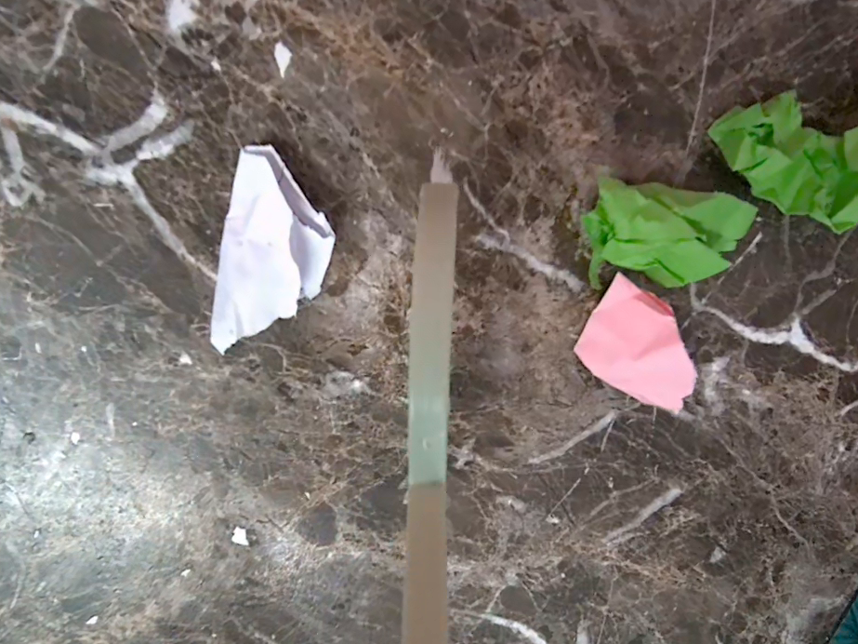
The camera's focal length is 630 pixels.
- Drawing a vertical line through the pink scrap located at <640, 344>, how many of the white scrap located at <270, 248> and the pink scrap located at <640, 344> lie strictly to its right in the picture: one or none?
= none
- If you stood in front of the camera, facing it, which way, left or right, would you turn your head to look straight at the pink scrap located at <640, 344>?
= left
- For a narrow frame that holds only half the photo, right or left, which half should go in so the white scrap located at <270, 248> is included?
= left
